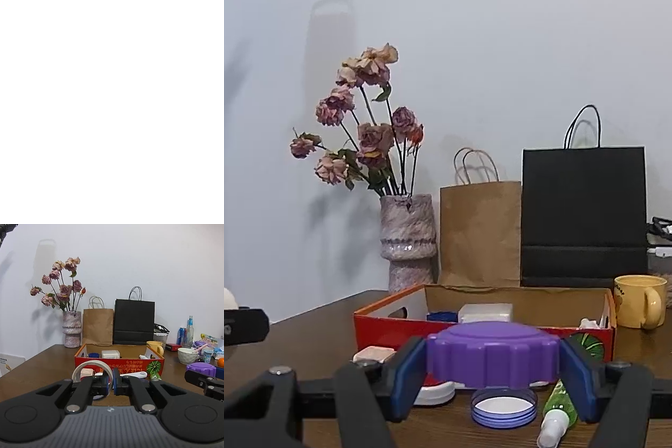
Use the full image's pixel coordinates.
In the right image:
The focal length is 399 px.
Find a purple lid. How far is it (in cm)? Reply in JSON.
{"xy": [492, 354], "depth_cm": 11.9}
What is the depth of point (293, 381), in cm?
8.3
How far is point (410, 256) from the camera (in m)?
0.880
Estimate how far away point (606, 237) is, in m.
0.758
